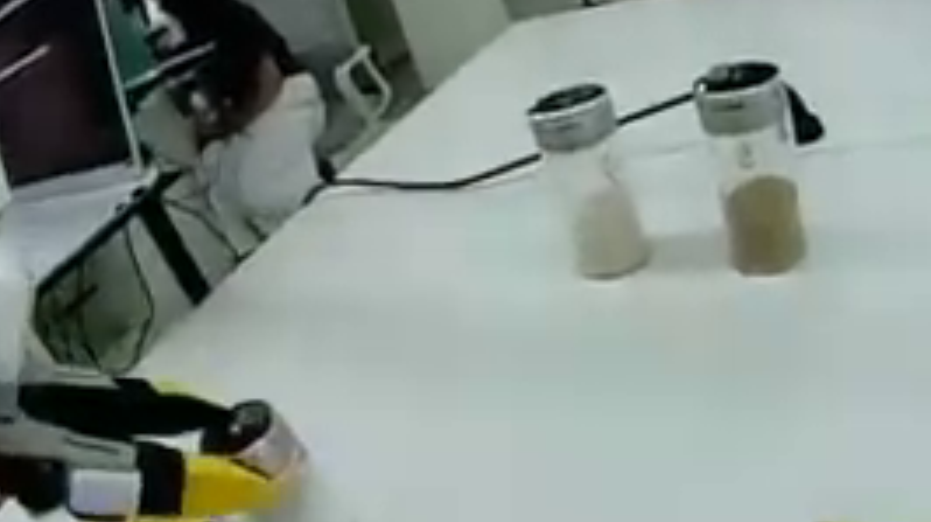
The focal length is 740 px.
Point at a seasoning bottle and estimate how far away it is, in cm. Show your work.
Location: (575, 120)
Edge pixels: (563, 88), (621, 276)
Size in the image = sqrt((621 - 563)**2 + (276 - 88)**2) = 197 px
Actual size ~ 13.0 cm
Depth = focal length * actual size / size in the image = 740 * 13.0 / 197 = 48.8 cm
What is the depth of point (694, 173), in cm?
58.4
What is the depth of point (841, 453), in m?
0.300
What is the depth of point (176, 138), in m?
2.093
